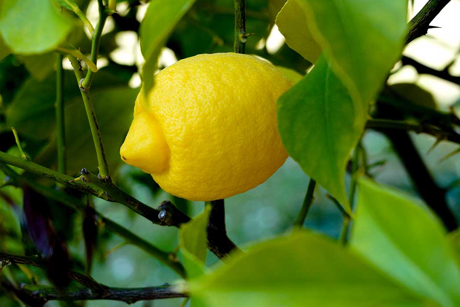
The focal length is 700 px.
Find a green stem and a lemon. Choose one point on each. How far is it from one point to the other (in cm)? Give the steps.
Green stem: pixel (92, 122), depth ≈ 34.4 cm
Lemon: pixel (208, 127), depth ≈ 33.8 cm
Gap in the image plane ≈ 5.7 cm
Depth gap = 34.4 - 33.8 = 0.6 cm
Straight-line distance = √(gap in the image plane² + depth gap²) = √(5.7² + 0.6²) = 5.7 cm
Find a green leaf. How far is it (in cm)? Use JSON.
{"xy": [319, 128], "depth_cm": 31.4}
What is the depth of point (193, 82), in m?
0.345
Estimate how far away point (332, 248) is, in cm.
22.9
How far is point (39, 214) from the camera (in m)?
0.400
